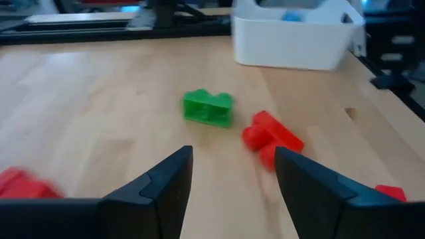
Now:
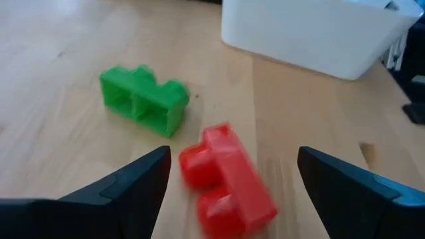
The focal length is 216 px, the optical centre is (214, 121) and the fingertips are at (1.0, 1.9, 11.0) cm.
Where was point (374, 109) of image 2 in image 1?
[351, 86]
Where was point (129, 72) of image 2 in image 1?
[196, 93]
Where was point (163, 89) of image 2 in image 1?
[220, 99]
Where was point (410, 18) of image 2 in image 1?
[356, 26]
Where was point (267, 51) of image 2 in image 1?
[269, 63]
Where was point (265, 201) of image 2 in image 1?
[297, 141]
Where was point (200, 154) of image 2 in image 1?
[255, 128]
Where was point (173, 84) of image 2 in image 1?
[224, 95]
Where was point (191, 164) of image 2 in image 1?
[251, 135]
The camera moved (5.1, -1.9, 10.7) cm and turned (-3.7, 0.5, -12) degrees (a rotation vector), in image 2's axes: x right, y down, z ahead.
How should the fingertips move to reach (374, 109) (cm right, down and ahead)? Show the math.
Same point in image 1: (351, 86)
Lens distortion: small
Without the rotation = (351, 86) rotated by (3.7, -0.5, 12) degrees = (355, 101)
Disparity in x = 355 − 374 = -19 px
Pixels from centre = 355 − 214 = 141 px
Depth = (focal length × move right − pixels from centre × move ahead) ÷ disparity = (216 × 5.1 − 141 × 10.7) ÷ (-19) = (1101.6 − 1508.7) ÷ (-19) = -407.1 ÷ (-19) = 21.4 cm
Right of the camera ≈ 16.1 cm
Down from the camera ≈ -1.2 cm
From the fingertips = (right, down, depth) − fingertips = (16.1, -1.2, 21.4) − (1.0, 1.9, 11.0) = (15.1, -3.1, 10.4) cm
Would the fingertips close on that exact spot? no
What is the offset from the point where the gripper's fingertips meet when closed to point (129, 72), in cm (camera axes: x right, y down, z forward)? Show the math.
Same point in image 1: (196, 93)
Lens distortion: small
Without the rotation = (196, 93) rotated by (3.7, -0.5, 12) degrees = (202, 75)
Disparity in x = 202 − 129 = 73 px
Pixels from centre = 202 − 214 = -12 px
Depth = (focal length × move right − pixels from centre × move ahead) ÷ disparity = (216 × 5.1 − (-12) × 10.7) ÷ 73 = (1101.6 − (-128.4)) ÷ 73 = 1230 ÷ 73 = 16.8 cm
Right of the camera = (x − centre x) × depth ÷ focal length = (129 − 214) × 16.8 ÷ 216 = -6.6 cm
Down from the camera = (y − centre y) × depth ÷ focal length = (72 − 121) × 16.8 ÷ 216 = -3.8 cm
From the fingertips = (right, down, depth) − fingertips = (-6.6, -3.8, 16.8) − (1.0, 1.9, 11.0) = (-7.6, -5.7, 5.8) cm
Would the fingertips close on that exact spot? no
